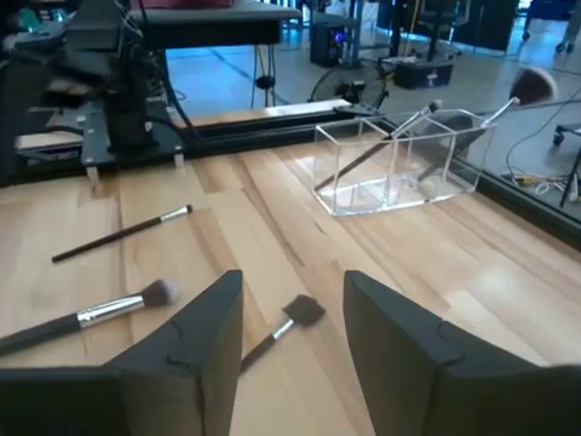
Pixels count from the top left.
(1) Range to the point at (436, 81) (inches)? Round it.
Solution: approximately 158 in
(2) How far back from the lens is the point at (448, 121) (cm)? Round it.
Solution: approximately 41 cm
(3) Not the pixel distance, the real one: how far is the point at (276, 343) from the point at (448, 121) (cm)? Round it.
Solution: approximately 29 cm
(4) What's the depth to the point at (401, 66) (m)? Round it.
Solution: approximately 3.87 m
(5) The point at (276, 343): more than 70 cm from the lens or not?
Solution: nope
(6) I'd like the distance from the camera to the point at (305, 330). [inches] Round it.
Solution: approximately 11 in
